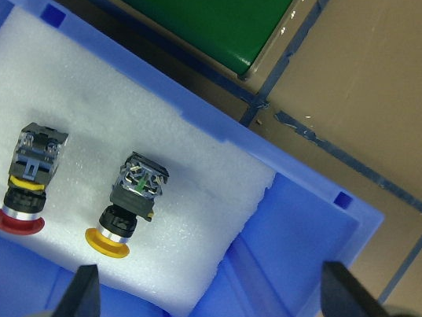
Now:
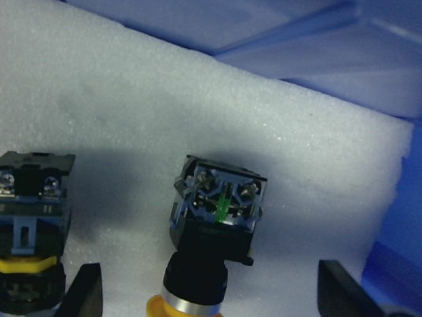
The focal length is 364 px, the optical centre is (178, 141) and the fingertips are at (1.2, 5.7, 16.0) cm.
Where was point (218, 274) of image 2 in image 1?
[130, 221]
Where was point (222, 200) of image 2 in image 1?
[141, 180]
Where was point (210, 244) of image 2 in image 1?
[129, 203]
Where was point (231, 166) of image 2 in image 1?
[155, 163]
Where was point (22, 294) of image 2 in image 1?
[21, 201]
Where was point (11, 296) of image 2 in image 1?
[15, 200]
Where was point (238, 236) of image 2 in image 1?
[145, 203]
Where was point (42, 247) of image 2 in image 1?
[38, 178]
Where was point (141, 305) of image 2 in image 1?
[84, 231]
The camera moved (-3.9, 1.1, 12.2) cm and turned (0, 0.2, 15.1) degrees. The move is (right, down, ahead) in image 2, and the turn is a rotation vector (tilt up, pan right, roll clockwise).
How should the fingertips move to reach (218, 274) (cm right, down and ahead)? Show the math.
In image 1: (130, 221)
Lens distortion: small
With the camera's turn undone = (130, 221) rotated by (0, -0.2, -15.1) degrees = (151, 231)
Disparity in x = 151 - 218 = -67 px
Pixels from centre = 151 - 178 = -27 px
Depth = (focal length * move right - pixels from centre * move ahead) / disparity = (364 * (-3.9) - (-27) * 12.2) / (-67) = (-1419.6 - (-329.4)) / (-67) = -1090.2 / (-67) = 16.3 cm
Right of the camera = (x - centre x) * depth / focal length = (218 - 178) * 16.3 / 364 = 1.8 cm
Down from the camera = (y - centre y) * depth / focal length = (274 - 141) * 16.3 / 364 = 6.0 cm
From the fingertips = (right, down, depth) - fingertips = (1.8, 6.0, 16.3) - (1.2, 5.7, 16.0) = (0.6, 0.3, 0.3) cm
Between the fingers? yes
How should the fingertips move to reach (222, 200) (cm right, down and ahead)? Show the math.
In image 1: (141, 180)
Lens distortion: small
With the camera's turn undone = (141, 180) rotated by (0, -0.2, -15.1) degrees = (151, 188)
Disparity in x = 151 - 222 = -71 px
Pixels from centre = 151 - 178 = -27 px
Depth = (focal length * move right - pixels from centre * move ahead) / disparity = (364 * (-3.9) - (-27) * 12.2) / (-71) = (-1419.6 - (-329.4)) / (-71) = -1090.2 / (-71) = 15.4 cm
Right of the camera = (x - centre x) * depth / focal length = (222 - 178) * 15.4 / 364 = 1.9 cm
Down from the camera = (y - centre y) * depth / focal length = (200 - 141) * 15.4 / 364 = 2.5 cm
From the fingertips = (right, down, depth) - fingertips = (1.9, 2.5, 15.4) - (1.2, 5.7, 16.0) = (0.7, -3.2, -0.6) cm
Between the fingers? no
